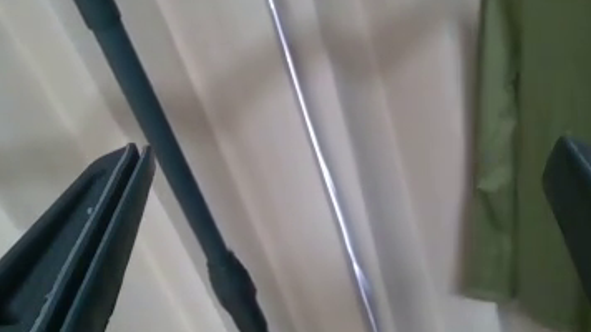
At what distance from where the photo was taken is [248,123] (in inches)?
22.74

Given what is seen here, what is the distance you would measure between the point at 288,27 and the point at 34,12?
227mm

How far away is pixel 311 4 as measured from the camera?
528mm

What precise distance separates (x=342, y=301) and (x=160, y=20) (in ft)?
1.460

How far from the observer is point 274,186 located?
621mm

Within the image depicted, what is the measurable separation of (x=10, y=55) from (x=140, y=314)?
347mm

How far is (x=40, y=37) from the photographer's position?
19.34 inches

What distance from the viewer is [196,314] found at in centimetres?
69.5

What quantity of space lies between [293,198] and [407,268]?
0.216 metres

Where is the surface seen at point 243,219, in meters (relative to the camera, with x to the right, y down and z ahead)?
(-0.061, 0.064, 0.644)

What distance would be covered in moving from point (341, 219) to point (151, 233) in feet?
0.737

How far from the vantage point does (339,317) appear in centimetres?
76.3

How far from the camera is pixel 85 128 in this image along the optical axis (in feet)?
1.775

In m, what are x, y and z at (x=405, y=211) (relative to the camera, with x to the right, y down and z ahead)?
(0.141, 0.057, 0.684)

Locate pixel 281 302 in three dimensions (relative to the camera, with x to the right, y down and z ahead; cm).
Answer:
(-1.8, 18.5, 72.9)

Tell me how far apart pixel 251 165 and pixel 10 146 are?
0.241m

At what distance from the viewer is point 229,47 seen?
53.2 centimetres

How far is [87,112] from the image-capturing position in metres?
0.535
